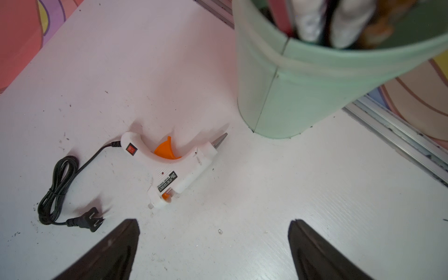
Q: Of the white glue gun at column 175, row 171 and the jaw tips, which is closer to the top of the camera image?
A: The white glue gun at column 175, row 171.
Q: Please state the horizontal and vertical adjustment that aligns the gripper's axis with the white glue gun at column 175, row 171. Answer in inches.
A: 2.1 to the left / 1.4 down
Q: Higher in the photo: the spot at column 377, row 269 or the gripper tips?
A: The gripper tips.
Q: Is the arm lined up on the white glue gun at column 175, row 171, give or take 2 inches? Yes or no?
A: No.
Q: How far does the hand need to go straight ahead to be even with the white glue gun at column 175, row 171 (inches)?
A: 3.9
